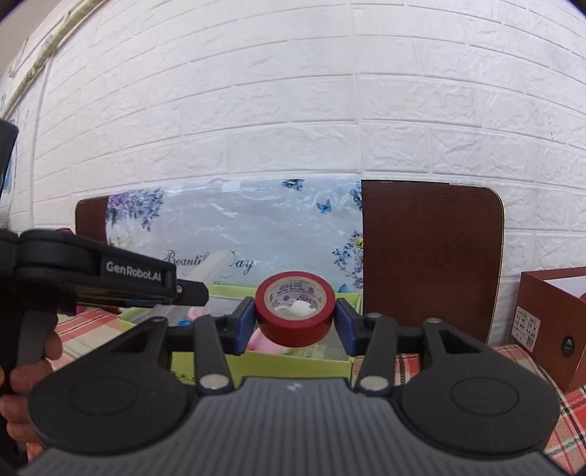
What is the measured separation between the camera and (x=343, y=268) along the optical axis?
1.206ft

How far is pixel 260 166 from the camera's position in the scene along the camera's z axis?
1.333ft

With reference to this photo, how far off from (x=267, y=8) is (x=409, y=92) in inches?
11.79

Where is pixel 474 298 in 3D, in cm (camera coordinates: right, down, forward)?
(26.3, 9.0, 32.5)

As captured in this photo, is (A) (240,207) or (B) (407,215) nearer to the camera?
(B) (407,215)

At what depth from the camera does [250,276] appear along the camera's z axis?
400 mm

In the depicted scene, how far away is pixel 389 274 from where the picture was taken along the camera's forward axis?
1.163 ft

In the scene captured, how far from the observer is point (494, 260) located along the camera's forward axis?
1.028 feet

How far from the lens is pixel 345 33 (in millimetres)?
345

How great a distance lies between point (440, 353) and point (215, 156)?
430 millimetres

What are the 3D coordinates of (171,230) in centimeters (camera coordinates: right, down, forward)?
(-20.6, -1.1, 42.7)

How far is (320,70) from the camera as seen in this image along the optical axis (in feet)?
1.198

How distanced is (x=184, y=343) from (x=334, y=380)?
5.4 centimetres

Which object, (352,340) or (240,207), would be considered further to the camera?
(240,207)

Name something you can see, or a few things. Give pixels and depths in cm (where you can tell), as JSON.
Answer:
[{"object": "red tape roll", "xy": [295, 309]}, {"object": "tube", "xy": [211, 267]}, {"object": "open red-brown box", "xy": [553, 322]}, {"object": "brown board", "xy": [432, 256], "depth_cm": 33.7}]

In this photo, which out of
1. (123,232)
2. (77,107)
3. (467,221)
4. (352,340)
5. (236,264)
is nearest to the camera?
(352,340)

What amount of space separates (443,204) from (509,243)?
14.4cm

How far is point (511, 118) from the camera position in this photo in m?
0.299
